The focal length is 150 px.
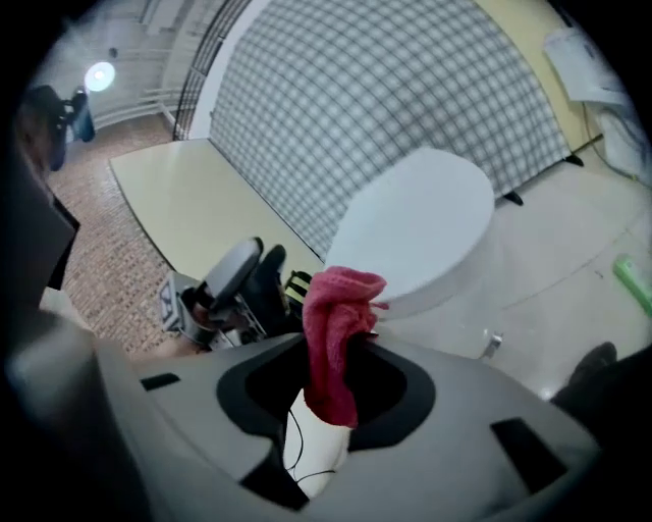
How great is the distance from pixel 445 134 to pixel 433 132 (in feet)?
0.193

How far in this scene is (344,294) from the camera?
101 millimetres

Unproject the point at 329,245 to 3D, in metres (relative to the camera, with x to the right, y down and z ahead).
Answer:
(0.022, -0.091, 1.175)

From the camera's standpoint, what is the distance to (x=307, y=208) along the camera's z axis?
1.044 m

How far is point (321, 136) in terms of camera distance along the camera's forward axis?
683 millimetres

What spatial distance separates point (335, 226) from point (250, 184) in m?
0.807

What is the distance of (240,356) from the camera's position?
0.063 meters

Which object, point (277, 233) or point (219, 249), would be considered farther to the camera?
point (277, 233)

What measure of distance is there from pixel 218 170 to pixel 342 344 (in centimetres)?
141.1

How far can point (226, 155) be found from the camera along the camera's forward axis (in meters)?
1.026

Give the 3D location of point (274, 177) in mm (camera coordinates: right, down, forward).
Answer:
(-369, -560, 991)

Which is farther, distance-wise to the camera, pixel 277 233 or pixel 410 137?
pixel 277 233

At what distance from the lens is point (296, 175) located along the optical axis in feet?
2.971

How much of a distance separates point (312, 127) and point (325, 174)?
267 millimetres

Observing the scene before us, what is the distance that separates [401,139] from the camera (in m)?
0.562

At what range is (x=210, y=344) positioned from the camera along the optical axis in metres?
0.147

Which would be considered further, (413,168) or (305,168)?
(305,168)

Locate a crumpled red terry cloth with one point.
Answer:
(336, 316)
